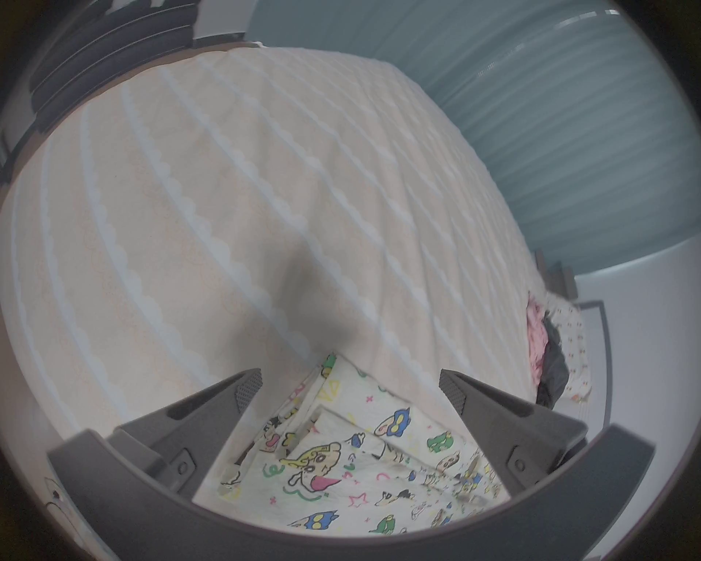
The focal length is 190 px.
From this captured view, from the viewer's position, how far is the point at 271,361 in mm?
148

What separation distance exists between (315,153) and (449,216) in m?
0.293

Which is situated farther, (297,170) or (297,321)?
(297,170)

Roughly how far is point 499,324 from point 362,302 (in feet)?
1.380

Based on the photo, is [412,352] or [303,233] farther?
[412,352]

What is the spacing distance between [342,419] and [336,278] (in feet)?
0.447

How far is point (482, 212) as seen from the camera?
0.492 metres

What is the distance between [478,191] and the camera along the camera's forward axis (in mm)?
537

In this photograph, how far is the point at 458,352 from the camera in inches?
10.88

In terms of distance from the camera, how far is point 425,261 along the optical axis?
0.280m

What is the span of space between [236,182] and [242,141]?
0.067m

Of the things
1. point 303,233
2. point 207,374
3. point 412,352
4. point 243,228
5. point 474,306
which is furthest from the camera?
point 474,306

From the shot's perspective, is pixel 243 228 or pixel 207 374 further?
pixel 243 228

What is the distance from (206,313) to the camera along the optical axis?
131 millimetres

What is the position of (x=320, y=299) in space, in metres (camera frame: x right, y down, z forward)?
(-0.029, 0.018, 0.184)

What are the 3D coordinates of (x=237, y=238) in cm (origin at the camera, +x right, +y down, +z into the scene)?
(-10.3, -3.9, 15.6)

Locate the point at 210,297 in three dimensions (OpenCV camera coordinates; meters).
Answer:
(-0.115, 0.014, 0.135)

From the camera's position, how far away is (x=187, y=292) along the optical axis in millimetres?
126

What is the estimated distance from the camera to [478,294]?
0.356 m

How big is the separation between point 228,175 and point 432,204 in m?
0.336

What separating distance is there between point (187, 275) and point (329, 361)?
14.6cm

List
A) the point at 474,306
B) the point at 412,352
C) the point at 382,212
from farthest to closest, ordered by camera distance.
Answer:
the point at 474,306 > the point at 382,212 > the point at 412,352

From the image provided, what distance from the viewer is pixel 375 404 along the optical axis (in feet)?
0.542
